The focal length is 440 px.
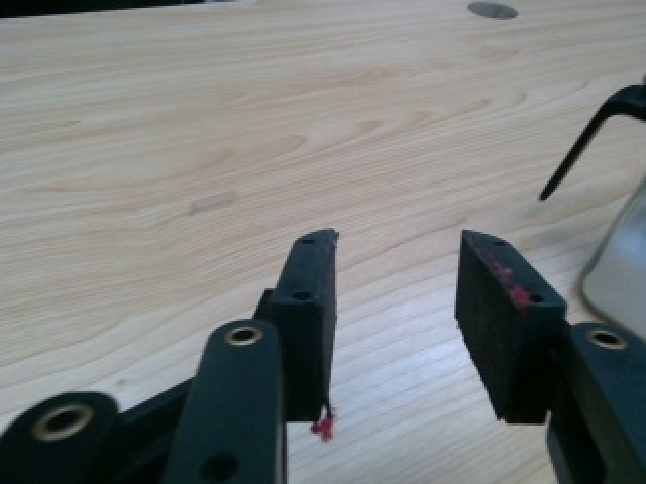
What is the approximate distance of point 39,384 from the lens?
152 millimetres

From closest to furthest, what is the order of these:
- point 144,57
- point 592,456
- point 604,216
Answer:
point 592,456, point 604,216, point 144,57

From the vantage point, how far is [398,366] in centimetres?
15.6

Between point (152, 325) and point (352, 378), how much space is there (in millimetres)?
77

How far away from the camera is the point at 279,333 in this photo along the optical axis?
77mm

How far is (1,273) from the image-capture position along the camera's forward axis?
0.607 feet

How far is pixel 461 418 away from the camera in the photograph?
0.143 meters

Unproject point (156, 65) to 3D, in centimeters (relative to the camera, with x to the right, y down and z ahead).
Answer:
(-11.6, -12.4, 31.6)

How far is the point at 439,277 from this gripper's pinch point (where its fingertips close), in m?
0.079

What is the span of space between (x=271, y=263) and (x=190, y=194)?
6.2cm

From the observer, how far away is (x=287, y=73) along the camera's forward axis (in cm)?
31.2

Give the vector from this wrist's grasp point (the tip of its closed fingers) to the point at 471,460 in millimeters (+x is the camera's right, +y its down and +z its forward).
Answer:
(28, 61, 21)

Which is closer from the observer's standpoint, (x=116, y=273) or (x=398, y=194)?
(x=116, y=273)

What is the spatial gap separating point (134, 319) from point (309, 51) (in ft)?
0.823

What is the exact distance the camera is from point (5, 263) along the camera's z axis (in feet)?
0.620

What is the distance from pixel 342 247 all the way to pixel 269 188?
0.054 metres

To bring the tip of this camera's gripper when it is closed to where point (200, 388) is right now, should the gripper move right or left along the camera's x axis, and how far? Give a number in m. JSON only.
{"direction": "left", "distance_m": 0.035}

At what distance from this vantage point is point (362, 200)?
0.717ft

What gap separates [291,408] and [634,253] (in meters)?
0.133

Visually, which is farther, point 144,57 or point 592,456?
point 144,57

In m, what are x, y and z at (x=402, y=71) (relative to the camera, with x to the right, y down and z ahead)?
(0.059, -0.126, 0.319)

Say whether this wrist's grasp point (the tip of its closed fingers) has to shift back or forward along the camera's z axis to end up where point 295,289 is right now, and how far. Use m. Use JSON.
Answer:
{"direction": "back", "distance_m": 0.032}

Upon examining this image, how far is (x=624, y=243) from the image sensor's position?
0.147 metres

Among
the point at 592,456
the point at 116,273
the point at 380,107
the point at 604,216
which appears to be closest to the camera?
the point at 592,456

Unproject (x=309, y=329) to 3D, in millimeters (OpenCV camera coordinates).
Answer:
(-2, 15, 77)

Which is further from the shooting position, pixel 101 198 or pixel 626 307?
pixel 101 198

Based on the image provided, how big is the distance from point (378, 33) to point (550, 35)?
0.525 ft
